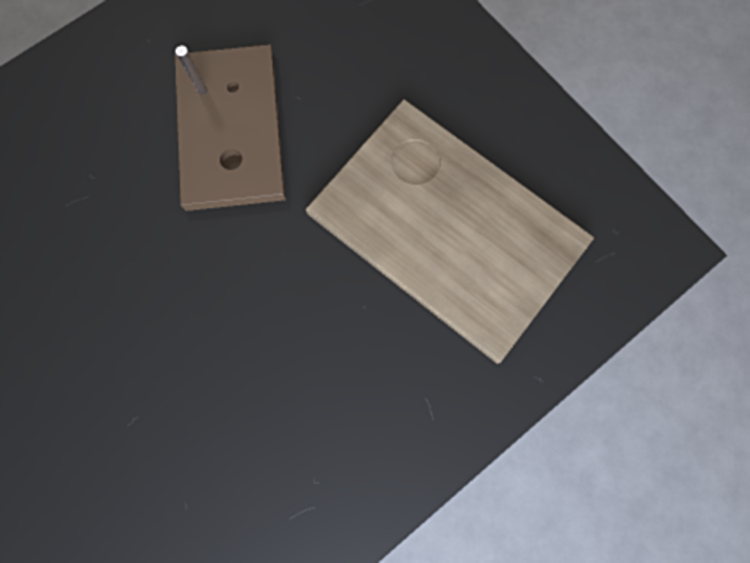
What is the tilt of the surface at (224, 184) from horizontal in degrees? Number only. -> 0
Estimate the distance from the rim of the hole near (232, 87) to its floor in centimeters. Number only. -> 0.6
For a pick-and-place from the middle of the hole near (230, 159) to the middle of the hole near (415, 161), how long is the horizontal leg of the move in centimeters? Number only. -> 16.9
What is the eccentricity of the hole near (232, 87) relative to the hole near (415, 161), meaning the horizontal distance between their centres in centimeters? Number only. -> 18.7
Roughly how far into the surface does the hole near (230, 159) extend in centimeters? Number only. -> 1.2
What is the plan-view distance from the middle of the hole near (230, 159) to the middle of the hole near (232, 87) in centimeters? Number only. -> 7.4
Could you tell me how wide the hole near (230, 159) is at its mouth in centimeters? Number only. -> 2.1
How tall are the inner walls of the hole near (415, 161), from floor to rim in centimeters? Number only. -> 0.3
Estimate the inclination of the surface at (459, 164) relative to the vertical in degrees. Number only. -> 90
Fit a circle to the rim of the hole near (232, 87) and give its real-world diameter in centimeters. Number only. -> 1.2
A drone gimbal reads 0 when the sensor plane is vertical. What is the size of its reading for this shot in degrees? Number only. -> 77
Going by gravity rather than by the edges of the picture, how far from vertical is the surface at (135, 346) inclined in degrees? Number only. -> 90
